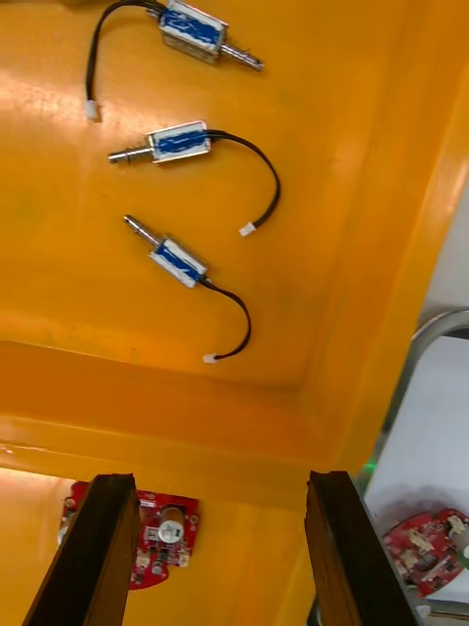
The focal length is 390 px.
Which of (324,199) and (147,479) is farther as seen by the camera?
(324,199)

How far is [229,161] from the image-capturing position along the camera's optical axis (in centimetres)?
21.0

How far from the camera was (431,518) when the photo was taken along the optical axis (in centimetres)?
26.4

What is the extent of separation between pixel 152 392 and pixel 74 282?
0.259 ft

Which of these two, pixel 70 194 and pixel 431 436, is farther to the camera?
pixel 431 436

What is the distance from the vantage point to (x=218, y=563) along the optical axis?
0.925 feet

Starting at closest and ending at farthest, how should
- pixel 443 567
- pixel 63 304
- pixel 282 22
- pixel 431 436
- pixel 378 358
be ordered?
pixel 378 358 → pixel 282 22 → pixel 63 304 → pixel 431 436 → pixel 443 567

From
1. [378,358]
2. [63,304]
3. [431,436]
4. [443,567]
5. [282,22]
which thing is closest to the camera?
[378,358]

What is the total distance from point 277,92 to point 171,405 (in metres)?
0.177

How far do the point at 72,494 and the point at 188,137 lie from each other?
236 mm

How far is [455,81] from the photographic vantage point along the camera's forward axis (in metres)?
0.148

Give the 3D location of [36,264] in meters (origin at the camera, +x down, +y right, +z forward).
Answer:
(-0.022, -0.109, 0.221)

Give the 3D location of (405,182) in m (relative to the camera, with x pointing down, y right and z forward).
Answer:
(-0.054, 0.081, 0.170)

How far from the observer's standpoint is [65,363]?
228 mm

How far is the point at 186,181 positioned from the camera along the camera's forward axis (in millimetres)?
212

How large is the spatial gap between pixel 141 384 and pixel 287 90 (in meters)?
0.181

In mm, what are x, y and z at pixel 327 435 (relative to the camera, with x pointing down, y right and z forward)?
(68, 53, 198)

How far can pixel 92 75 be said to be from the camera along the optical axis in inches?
7.64

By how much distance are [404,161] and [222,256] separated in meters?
0.104

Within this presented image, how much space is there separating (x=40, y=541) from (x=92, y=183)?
248 mm

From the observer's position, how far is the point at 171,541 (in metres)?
0.246

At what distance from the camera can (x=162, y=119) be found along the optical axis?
0.668 ft

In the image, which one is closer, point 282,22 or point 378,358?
point 378,358
